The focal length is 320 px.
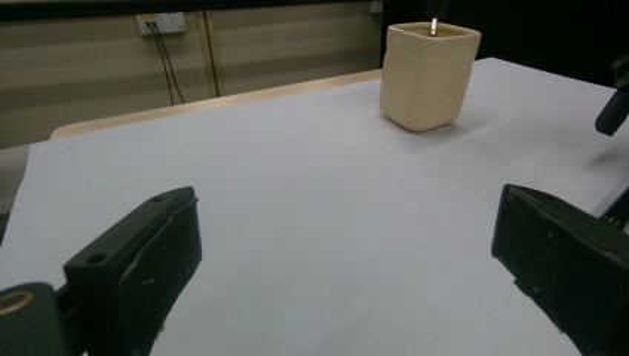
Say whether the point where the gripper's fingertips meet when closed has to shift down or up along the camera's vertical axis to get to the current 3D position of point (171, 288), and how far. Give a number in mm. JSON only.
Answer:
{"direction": "down", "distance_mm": 19}

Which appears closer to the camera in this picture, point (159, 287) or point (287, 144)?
point (159, 287)

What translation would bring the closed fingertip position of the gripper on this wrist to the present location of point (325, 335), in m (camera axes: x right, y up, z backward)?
(-0.004, -0.081, -0.067)

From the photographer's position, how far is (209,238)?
24.3 centimetres

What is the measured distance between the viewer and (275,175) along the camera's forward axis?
1.022 feet

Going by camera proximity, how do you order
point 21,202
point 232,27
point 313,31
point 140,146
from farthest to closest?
1. point 313,31
2. point 232,27
3. point 140,146
4. point 21,202

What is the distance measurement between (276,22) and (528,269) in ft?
5.43

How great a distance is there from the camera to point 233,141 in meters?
0.37

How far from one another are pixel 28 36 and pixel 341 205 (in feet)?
4.51

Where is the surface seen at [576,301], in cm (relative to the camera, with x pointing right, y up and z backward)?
(5.5, -2.6, -6.7)

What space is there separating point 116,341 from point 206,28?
153.5 cm

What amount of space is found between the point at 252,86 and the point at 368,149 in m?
1.39

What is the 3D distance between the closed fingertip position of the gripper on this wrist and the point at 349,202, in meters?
0.17

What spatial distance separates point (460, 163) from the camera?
33.1cm

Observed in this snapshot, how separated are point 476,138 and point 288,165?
226mm

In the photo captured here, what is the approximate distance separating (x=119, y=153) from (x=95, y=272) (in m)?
0.34

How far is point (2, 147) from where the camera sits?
3.893ft

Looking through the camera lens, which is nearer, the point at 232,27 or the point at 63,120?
the point at 63,120

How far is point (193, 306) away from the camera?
7.69 inches

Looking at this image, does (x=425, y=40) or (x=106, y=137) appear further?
(x=106, y=137)

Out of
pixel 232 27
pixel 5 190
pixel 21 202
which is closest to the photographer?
pixel 21 202

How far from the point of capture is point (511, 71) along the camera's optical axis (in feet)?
1.98

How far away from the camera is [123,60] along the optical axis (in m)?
1.26

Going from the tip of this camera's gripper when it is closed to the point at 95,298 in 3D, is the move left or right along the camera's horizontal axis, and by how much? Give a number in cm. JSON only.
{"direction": "left", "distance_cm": 5.0}

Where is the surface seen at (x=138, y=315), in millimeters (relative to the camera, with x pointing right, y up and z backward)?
(-36, -28, -65)

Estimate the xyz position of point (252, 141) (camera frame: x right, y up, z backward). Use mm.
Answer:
(-71, 42, -367)

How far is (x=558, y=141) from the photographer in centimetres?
37.4
